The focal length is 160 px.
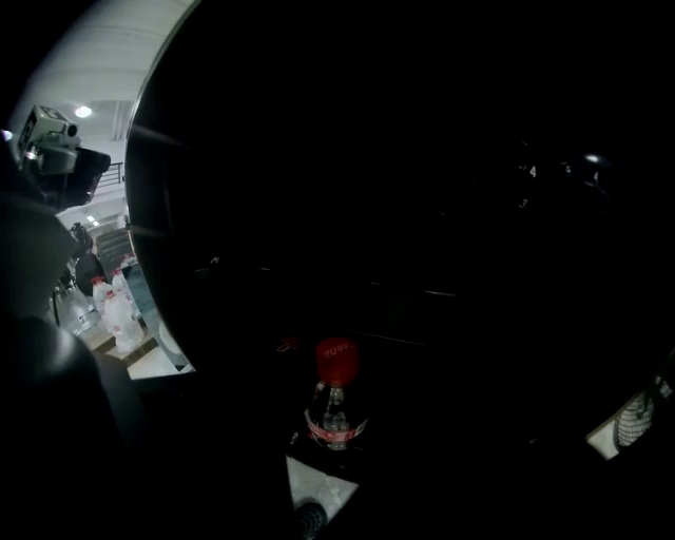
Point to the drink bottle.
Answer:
(336, 406)

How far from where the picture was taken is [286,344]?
16.6cm
